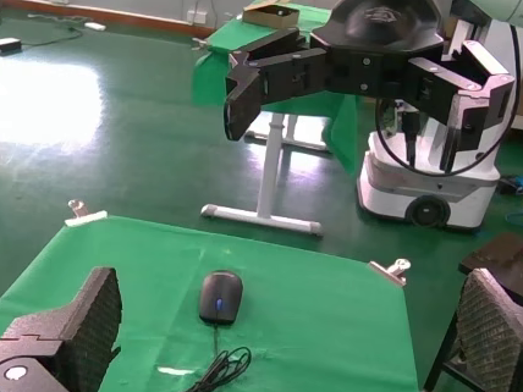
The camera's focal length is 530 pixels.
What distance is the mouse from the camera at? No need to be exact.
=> about 793 mm
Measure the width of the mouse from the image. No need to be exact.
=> about 61 mm
